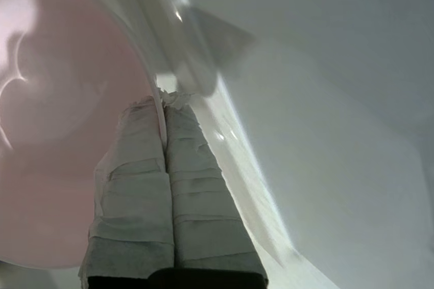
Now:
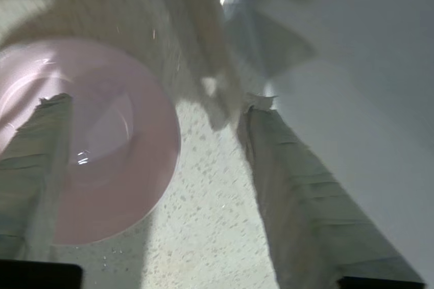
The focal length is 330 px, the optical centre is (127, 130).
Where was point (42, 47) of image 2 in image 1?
moved
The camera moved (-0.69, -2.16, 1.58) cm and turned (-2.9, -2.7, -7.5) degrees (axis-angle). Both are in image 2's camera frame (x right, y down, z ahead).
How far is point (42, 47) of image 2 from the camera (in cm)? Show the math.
Match in image 1: it moved, so can't triangulate
Depth ≈ 21.6 cm
